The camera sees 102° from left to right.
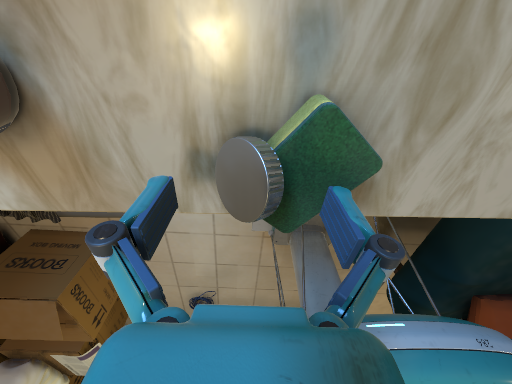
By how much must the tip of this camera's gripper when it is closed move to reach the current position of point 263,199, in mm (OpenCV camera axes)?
(8, 2, -6)

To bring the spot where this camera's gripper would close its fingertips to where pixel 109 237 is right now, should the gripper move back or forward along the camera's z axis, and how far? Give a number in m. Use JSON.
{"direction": "back", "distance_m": 0.052}

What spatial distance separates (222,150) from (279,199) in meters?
0.057

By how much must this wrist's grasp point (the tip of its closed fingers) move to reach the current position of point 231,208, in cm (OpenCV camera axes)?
(-1.6, 1.0, 2.3)

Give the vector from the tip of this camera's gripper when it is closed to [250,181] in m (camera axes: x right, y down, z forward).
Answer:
(0.000, -0.009, 0.001)

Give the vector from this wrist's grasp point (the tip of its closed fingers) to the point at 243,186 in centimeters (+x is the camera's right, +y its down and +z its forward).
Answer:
(-0.5, -0.6, 0.7)

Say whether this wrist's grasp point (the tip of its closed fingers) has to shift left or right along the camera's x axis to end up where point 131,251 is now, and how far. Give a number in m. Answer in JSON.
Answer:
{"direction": "left", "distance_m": 0.045}

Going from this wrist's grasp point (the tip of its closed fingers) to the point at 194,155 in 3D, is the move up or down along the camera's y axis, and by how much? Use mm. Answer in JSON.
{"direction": "up", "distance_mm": 33}

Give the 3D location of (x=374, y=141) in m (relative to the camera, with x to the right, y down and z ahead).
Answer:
(0.095, -0.040, 0.166)

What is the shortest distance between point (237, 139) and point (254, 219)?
5.5 cm

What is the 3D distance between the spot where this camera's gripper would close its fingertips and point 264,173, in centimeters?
1.9

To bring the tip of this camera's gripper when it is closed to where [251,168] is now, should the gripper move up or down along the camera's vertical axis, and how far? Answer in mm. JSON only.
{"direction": "up", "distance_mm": 18}

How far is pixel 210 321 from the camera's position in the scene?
2.14 inches

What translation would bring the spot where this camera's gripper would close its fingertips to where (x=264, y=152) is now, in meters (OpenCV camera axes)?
(0.009, -0.027, -0.006)

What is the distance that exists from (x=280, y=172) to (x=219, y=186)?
0.186 ft

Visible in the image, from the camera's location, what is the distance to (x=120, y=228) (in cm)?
8.9

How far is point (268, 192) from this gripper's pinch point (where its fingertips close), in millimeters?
14

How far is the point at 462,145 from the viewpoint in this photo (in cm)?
16.8

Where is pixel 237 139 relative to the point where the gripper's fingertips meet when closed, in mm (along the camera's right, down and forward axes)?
(-9, -38, 3)

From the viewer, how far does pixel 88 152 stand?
17.0 cm
